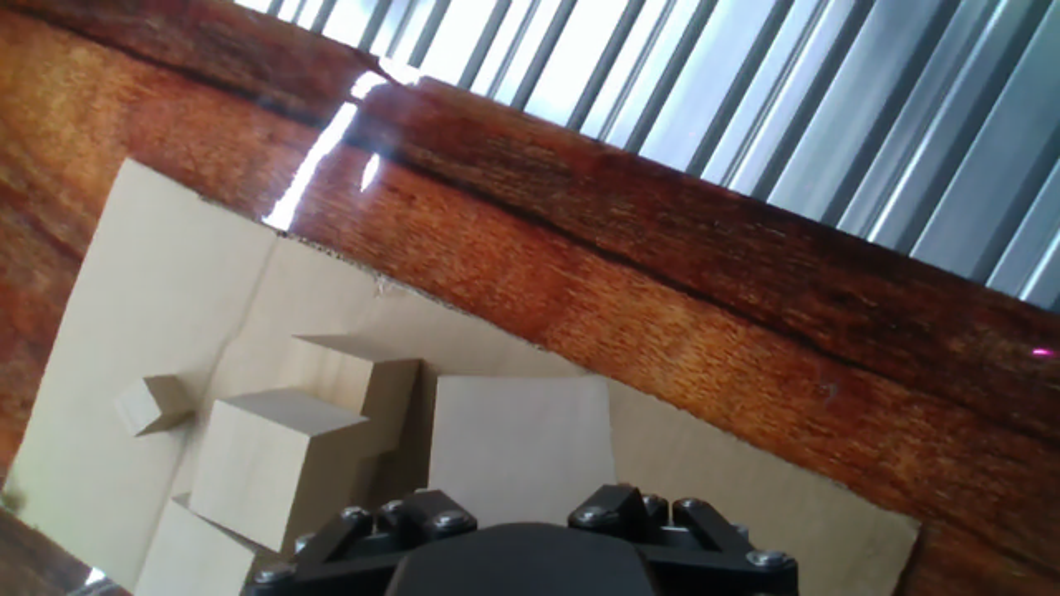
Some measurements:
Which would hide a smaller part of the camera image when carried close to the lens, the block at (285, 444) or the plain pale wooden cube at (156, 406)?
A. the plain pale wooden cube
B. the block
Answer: A.
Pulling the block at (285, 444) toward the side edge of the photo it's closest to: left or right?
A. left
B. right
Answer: A.
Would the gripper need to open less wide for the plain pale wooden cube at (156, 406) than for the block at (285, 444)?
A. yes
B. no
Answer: A.
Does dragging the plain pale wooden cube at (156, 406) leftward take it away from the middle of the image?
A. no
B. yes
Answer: B.
